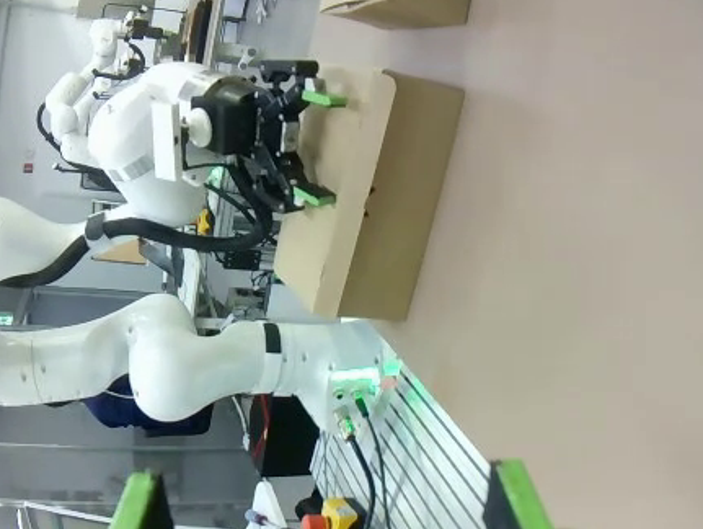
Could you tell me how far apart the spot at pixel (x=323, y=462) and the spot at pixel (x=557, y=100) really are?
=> 843 millimeters
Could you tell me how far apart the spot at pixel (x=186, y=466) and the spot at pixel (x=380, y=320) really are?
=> 3283 millimeters
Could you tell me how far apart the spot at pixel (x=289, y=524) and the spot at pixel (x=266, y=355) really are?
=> 350 millimeters
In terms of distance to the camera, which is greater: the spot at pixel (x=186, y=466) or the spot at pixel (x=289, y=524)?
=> the spot at pixel (x=186, y=466)
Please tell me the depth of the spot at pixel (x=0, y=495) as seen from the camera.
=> 2819 millimeters
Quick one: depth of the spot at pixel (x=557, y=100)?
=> 419 millimeters
